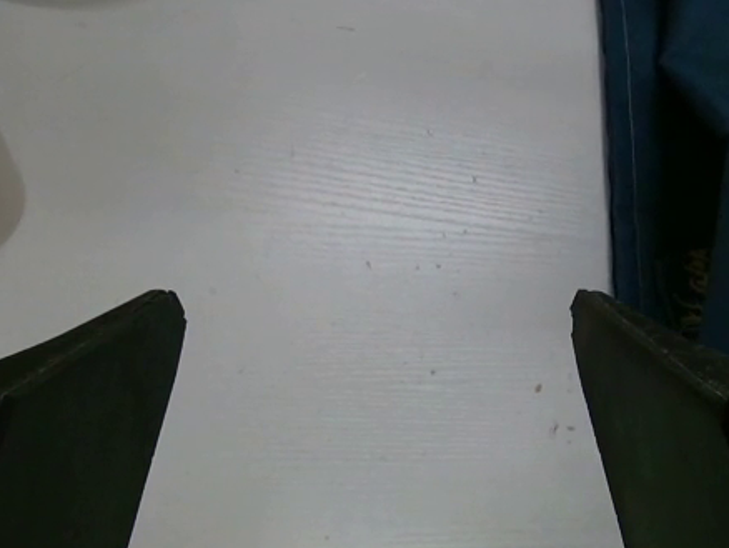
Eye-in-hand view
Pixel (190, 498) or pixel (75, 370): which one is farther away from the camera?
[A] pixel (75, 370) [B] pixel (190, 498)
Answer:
B
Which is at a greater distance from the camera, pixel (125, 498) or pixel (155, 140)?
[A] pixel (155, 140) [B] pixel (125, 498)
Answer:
A
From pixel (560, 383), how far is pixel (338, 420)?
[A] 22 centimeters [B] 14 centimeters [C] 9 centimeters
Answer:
B
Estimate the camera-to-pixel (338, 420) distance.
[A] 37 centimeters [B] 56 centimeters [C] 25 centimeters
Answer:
A
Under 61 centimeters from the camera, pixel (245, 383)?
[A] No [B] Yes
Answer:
B
